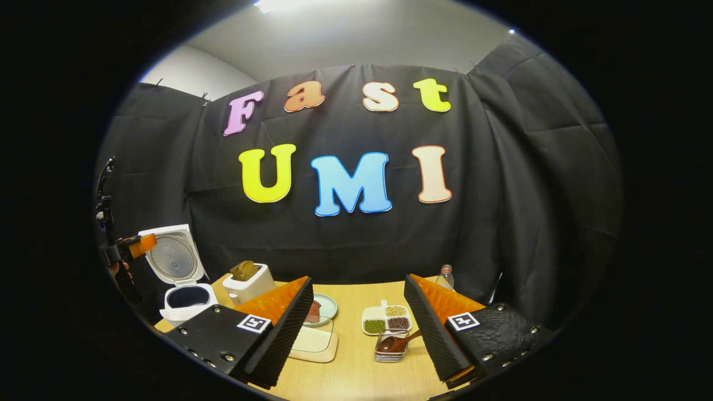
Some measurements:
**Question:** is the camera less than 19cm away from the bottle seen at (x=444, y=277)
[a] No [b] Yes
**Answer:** a

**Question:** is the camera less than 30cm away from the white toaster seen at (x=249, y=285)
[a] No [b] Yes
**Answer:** a

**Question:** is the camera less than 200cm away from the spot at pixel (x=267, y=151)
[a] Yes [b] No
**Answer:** a

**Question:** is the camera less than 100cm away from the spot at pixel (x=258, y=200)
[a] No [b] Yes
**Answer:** b

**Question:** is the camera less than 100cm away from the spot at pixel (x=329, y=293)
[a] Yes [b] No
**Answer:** a

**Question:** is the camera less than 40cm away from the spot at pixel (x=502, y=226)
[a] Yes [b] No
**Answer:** b

